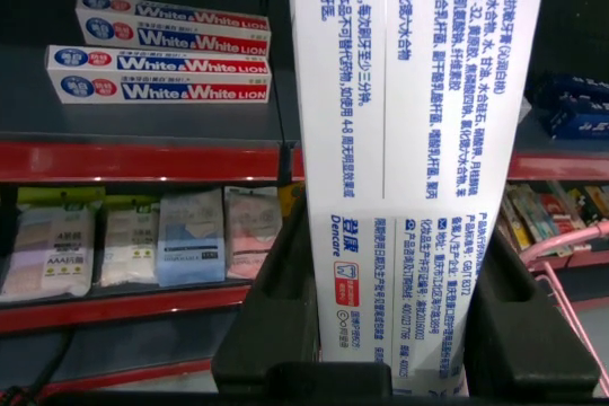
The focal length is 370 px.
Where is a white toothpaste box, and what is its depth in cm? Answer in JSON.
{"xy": [99, 74], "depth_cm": 36.3}
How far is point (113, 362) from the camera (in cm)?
97.4
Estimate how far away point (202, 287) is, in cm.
72.1
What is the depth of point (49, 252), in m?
0.66
